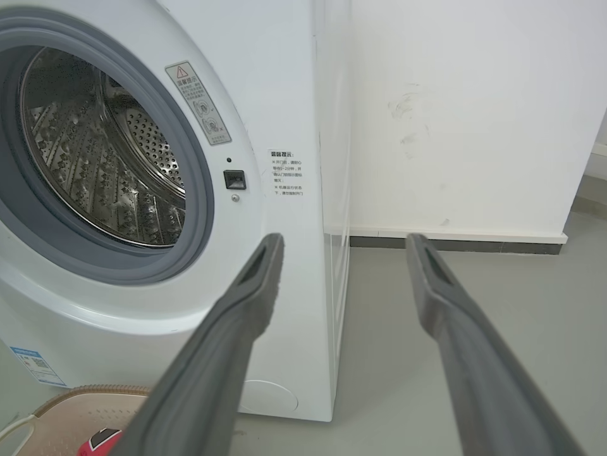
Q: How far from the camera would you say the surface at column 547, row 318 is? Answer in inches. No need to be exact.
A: 28 in from the camera.
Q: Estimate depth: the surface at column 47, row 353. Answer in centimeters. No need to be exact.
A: The surface at column 47, row 353 sits about 60 cm away.
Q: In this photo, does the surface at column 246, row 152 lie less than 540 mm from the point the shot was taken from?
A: Yes.
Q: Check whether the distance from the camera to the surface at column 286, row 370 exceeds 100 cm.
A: No.
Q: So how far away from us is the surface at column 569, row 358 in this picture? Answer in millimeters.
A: The surface at column 569, row 358 sits about 616 mm away.
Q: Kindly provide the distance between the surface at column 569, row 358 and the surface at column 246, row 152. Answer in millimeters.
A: It comes to 803 mm.
